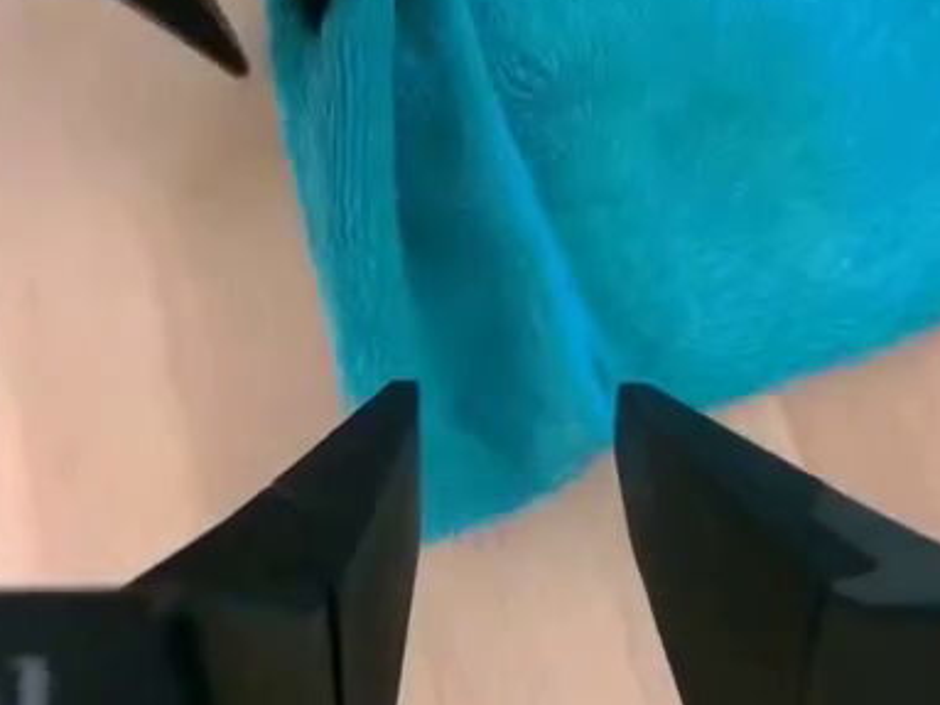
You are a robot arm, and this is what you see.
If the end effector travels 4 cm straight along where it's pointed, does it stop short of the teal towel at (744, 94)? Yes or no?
yes

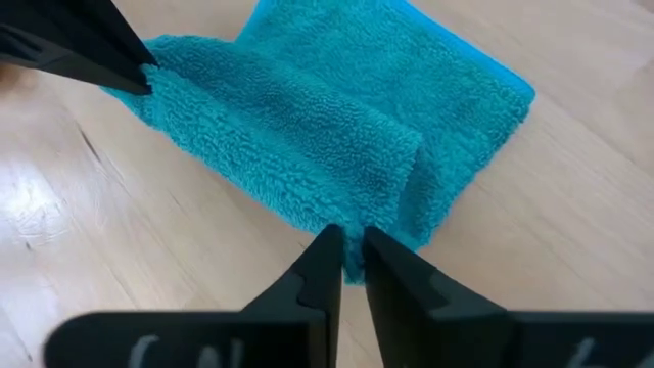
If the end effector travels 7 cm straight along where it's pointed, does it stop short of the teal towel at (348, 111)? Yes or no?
no

